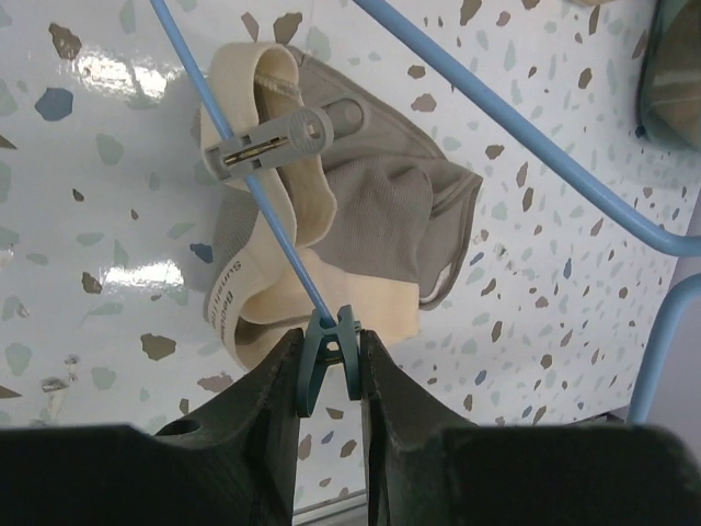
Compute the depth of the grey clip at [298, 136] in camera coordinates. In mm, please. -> 143 mm.
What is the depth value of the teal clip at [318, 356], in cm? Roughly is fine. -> 13 cm.
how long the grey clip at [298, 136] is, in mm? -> 59 mm.
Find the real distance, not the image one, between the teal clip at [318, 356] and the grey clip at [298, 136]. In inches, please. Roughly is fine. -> 3 in.
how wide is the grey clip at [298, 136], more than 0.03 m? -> No.
